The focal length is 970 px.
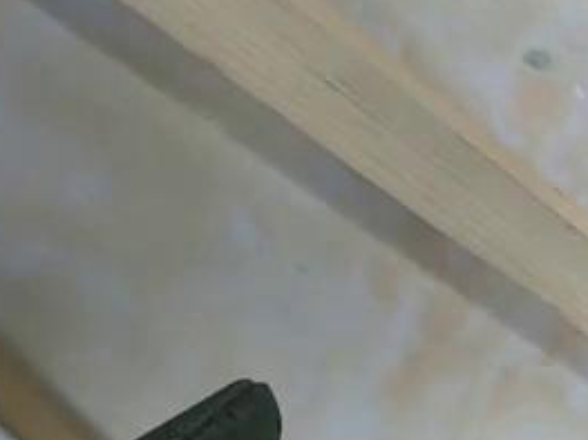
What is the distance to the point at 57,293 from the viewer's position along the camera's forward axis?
0.175 metres

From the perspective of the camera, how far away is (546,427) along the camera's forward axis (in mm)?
205

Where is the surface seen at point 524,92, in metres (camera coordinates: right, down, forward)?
(0.044, -0.025, 0.184)

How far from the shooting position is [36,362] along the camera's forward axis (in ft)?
0.581

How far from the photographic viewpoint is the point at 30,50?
0.543ft

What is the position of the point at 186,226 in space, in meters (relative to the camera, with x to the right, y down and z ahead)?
(-0.017, 0.001, 0.177)

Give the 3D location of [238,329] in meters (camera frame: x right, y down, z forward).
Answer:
(-0.009, 0.020, 0.184)

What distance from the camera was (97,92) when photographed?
169mm

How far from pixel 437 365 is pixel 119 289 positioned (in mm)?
62

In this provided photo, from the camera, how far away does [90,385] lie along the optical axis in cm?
18.0

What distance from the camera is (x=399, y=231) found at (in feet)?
0.610

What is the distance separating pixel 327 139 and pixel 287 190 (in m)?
0.024

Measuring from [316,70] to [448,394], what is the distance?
78 millimetres

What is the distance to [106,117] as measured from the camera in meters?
0.170

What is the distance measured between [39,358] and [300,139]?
0.189 ft

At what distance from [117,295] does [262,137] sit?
0.037 meters

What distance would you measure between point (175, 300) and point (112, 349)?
1.3 cm

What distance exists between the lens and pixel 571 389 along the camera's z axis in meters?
0.204
